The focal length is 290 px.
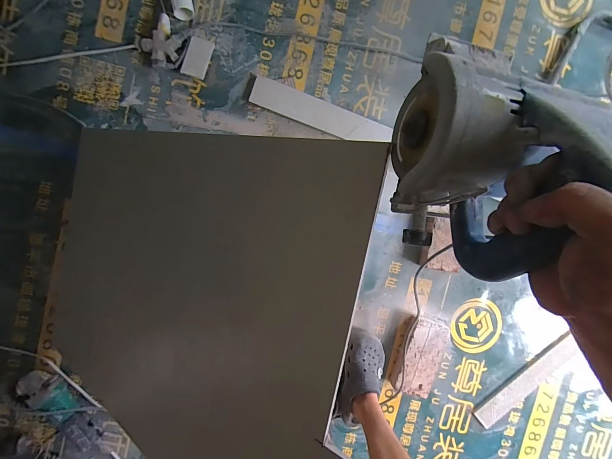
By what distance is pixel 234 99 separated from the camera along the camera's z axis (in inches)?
31.22

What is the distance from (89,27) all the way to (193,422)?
0.96m

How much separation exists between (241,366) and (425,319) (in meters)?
0.62

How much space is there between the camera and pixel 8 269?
0.79 m

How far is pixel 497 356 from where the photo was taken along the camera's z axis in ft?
2.97

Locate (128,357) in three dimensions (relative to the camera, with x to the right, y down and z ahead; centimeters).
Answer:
(-38.1, 27.5, 62.8)

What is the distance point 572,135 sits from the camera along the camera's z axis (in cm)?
19.1

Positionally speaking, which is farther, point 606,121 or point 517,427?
point 517,427

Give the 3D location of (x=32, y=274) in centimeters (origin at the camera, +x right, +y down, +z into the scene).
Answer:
(-73.9, 12.1, 79.0)

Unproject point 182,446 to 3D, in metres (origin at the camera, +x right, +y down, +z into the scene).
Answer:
(-0.205, 0.360, 0.485)

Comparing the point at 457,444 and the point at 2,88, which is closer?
the point at 2,88

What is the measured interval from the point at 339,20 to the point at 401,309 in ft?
2.72

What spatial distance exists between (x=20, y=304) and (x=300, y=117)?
3.001 feet

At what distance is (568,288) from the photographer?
0.629 feet

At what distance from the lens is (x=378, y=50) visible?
0.81 metres

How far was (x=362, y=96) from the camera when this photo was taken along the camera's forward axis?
82.2cm

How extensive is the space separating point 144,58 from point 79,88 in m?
0.19

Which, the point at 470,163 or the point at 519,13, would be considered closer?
the point at 470,163

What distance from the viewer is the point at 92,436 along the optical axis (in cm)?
79.0

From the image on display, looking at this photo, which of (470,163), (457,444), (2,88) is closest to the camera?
(470,163)

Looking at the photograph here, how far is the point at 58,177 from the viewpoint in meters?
0.78

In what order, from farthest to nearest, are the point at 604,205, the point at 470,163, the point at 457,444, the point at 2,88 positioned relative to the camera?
the point at 457,444 > the point at 2,88 > the point at 470,163 > the point at 604,205

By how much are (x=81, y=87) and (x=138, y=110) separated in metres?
0.15
